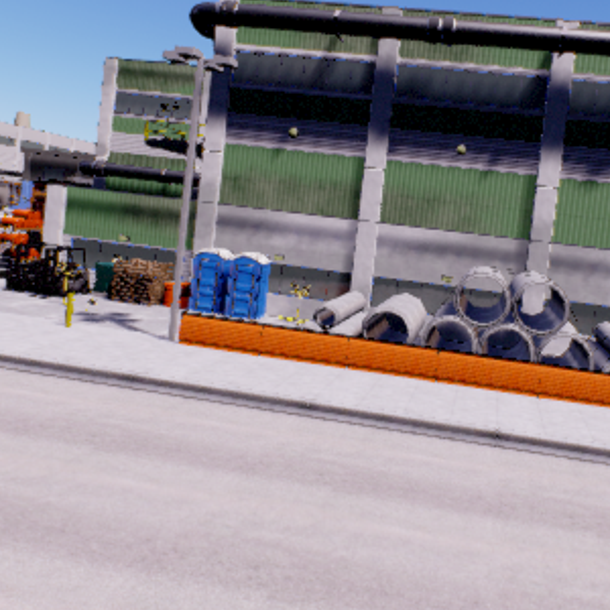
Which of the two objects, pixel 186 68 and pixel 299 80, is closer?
pixel 299 80

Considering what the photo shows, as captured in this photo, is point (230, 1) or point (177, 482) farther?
point (230, 1)

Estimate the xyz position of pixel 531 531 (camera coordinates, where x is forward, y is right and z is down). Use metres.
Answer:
(11.72, 4.18, 4.07)

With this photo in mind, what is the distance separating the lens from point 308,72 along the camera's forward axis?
3062 centimetres

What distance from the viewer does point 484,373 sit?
20637 millimetres

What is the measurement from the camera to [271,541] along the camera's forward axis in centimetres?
1092

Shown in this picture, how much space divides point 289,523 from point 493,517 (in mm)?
3818

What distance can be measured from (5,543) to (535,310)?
23552mm

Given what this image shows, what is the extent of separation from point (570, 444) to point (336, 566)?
8.41m

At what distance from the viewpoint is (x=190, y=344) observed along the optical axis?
23.5 metres

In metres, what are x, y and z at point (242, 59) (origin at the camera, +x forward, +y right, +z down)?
(31.46, -2.84, -12.02)

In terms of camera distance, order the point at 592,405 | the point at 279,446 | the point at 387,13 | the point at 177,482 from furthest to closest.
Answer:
the point at 387,13 → the point at 592,405 → the point at 279,446 → the point at 177,482

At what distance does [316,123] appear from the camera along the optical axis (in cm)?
3066

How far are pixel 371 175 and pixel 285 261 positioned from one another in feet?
19.2

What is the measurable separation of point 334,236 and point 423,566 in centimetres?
2192

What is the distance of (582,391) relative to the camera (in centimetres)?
1981

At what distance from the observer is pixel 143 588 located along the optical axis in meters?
9.53

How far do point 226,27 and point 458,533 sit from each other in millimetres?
25975

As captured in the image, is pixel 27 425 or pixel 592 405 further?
pixel 592 405

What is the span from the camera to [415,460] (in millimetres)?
14847

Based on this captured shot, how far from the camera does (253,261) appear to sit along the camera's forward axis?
30152 millimetres

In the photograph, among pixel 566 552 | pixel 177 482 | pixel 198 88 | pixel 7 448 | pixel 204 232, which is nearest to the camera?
pixel 566 552

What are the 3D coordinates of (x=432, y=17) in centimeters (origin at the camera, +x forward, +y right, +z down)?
(2707, 565, -1271)
